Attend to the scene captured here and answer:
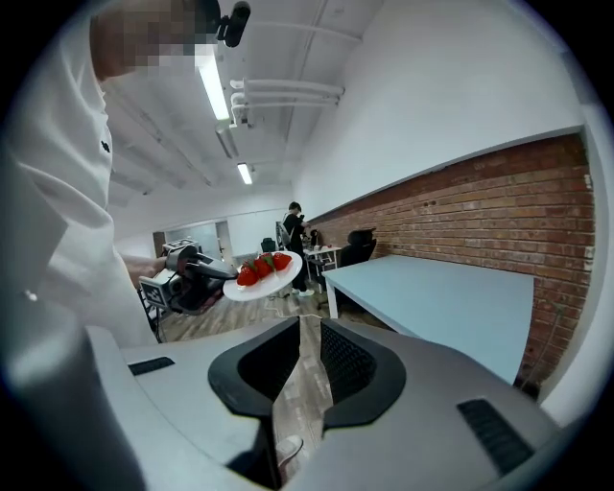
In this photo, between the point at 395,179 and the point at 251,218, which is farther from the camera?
the point at 251,218

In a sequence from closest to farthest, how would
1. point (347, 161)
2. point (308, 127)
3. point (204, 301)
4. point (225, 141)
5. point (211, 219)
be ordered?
point (204, 301) < point (347, 161) < point (225, 141) < point (308, 127) < point (211, 219)

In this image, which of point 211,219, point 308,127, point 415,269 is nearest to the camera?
point 415,269

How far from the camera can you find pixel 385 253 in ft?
4.90

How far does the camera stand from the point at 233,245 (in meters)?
4.81

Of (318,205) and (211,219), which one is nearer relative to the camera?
(318,205)

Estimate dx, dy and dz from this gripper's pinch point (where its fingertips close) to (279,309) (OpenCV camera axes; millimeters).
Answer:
(-440, 922, 2023)

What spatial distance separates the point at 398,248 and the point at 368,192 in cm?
65.1

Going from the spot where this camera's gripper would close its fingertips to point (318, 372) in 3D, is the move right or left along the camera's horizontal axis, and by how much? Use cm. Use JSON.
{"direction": "right", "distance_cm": 8.5}

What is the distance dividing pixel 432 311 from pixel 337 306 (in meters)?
0.86

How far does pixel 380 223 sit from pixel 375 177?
0.50 metres

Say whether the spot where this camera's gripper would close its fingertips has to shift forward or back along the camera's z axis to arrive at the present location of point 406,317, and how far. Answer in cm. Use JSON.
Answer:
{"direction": "forward", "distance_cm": 33.1}

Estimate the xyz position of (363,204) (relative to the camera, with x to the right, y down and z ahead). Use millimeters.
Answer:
(691, -531, 1726)

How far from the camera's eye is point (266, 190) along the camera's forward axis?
4.88 metres

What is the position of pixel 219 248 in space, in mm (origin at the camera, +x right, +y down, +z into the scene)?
(-3231, 77, 4772)

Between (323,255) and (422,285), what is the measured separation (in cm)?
203.2

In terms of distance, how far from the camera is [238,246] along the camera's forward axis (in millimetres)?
4848

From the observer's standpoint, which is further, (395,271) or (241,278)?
(395,271)

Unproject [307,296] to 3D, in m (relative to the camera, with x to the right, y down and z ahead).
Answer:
(-0.015, 0.877, 2.453)

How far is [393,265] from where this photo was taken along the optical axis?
3.438 ft

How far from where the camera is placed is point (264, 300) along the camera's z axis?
2.52 m

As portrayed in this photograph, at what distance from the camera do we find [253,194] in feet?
15.75

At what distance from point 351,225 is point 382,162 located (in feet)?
3.52

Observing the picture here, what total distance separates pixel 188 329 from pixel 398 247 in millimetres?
2942

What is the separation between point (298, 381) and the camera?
890 mm

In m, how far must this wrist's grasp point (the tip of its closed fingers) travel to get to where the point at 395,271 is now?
1.00

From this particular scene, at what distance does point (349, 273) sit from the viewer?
1.05 meters
